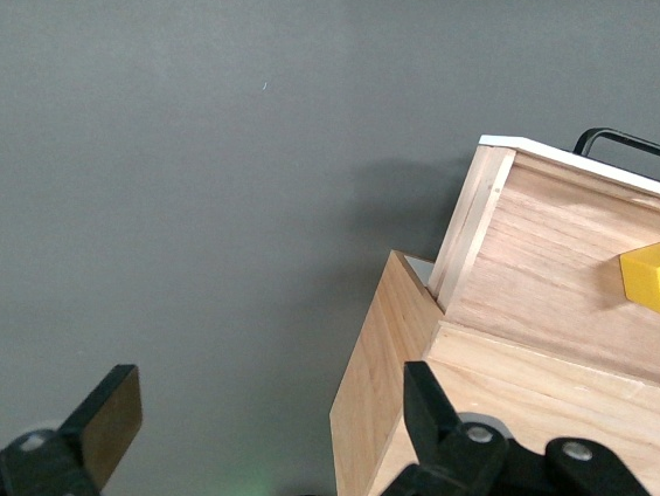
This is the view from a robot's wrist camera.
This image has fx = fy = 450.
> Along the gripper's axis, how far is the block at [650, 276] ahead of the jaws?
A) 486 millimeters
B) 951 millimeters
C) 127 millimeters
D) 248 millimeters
D) 248 millimeters
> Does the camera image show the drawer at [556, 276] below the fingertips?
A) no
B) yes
A) no
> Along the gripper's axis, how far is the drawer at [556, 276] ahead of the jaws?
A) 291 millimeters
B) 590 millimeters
A) 291 millimeters
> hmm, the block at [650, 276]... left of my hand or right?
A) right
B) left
A) right
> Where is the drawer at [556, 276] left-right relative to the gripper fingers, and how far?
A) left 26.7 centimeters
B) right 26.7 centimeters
B) right 26.7 centimeters
